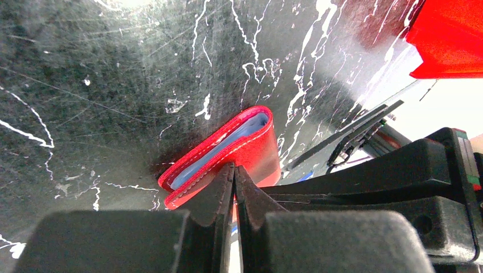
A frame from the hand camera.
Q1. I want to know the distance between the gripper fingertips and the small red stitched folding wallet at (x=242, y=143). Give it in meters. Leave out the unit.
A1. 0.020

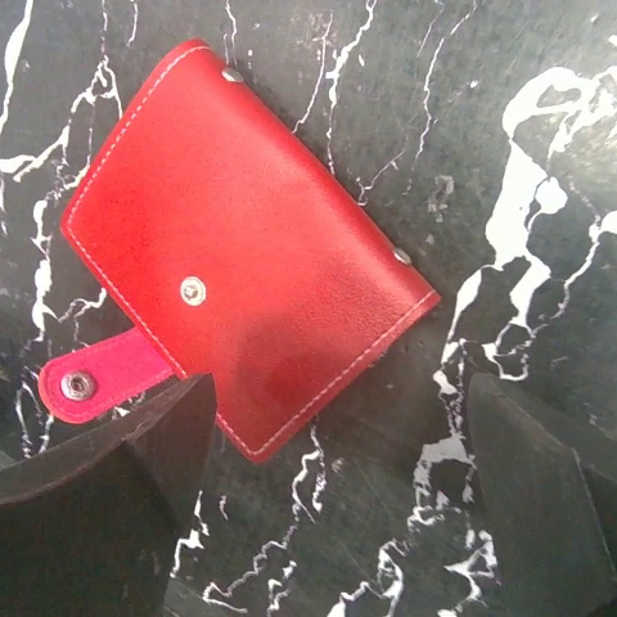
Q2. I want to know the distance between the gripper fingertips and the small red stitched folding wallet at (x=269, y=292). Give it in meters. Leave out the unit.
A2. 0.034

